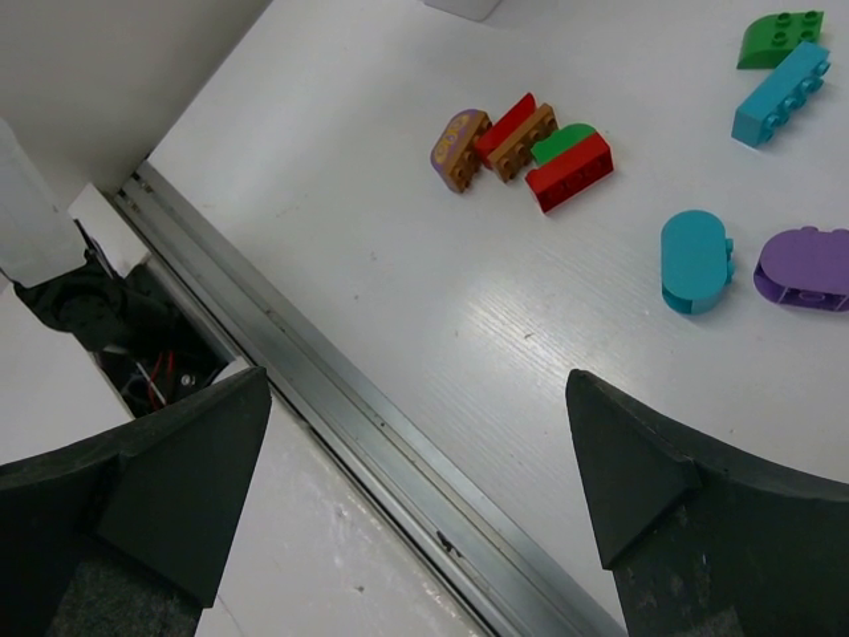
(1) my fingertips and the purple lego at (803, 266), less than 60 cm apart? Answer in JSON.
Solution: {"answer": true}
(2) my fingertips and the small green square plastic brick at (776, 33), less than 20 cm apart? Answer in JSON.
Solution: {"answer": false}
